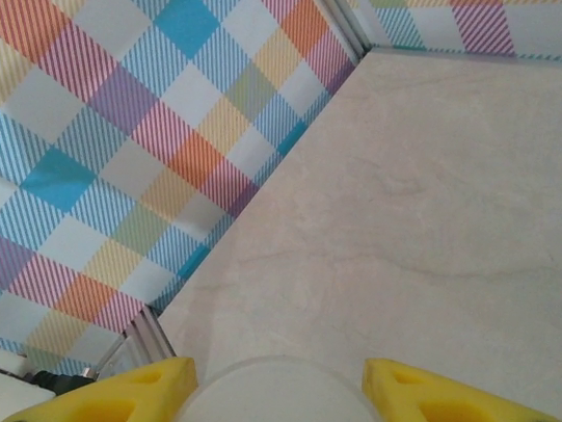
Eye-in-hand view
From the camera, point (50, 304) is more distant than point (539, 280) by 0.30 m.
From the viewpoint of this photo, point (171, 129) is 0.76 m away.
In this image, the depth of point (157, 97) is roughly 0.72 m.
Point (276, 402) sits 0.07 m from the camera.
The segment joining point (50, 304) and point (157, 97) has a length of 0.43 m.
